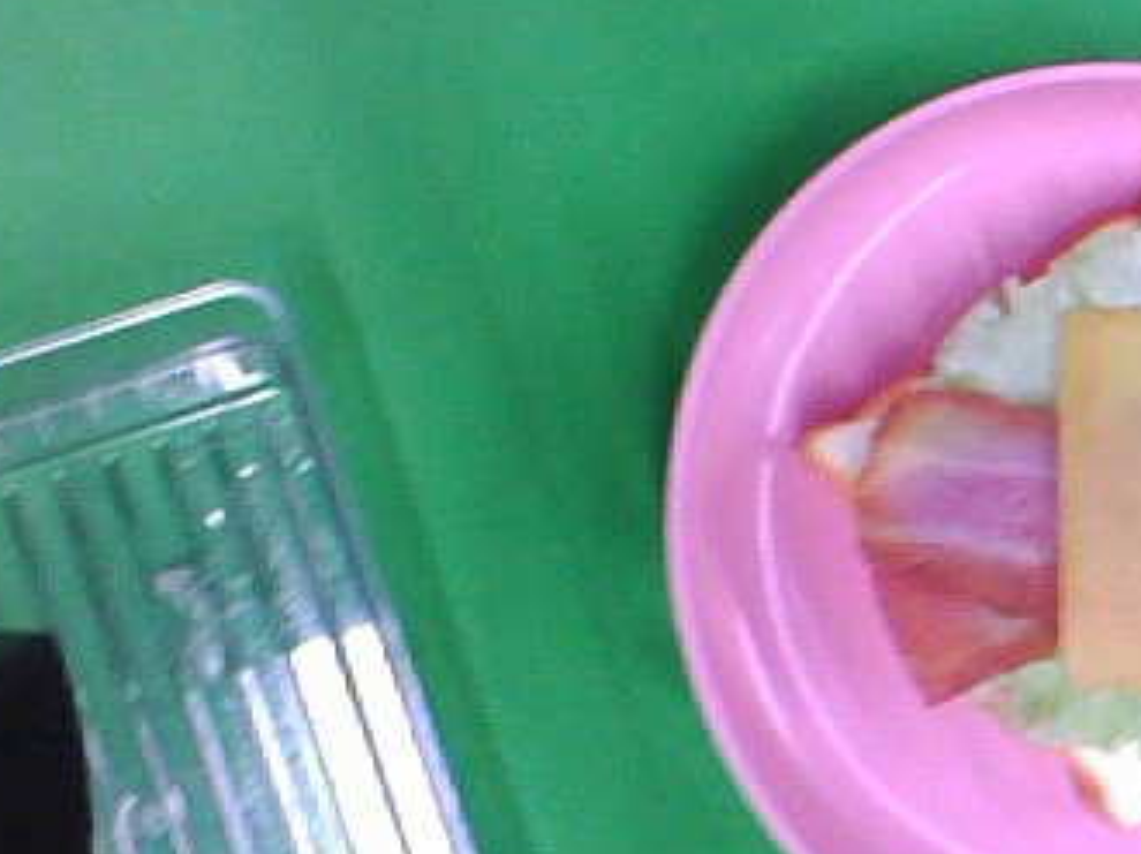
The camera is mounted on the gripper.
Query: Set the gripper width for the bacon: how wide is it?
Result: Looks like 42 mm.
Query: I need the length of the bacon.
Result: close to 63 mm
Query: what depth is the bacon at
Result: Somewhere near 357 mm.
